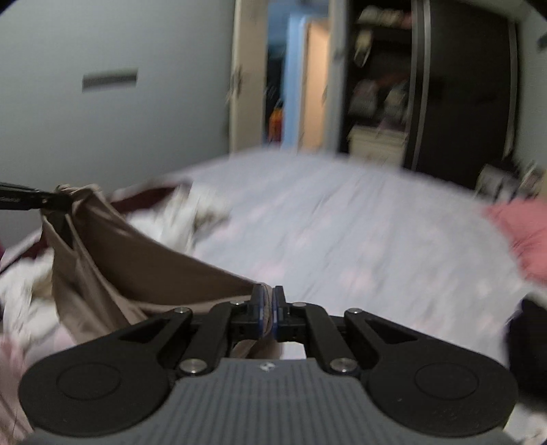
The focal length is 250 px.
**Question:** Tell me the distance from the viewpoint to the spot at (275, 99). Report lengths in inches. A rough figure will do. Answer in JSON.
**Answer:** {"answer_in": 149}

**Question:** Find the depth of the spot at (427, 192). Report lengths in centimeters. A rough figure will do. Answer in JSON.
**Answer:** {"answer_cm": 108}

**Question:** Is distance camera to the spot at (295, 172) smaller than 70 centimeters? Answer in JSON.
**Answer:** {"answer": false}

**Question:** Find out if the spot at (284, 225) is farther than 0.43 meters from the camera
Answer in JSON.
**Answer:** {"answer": true}

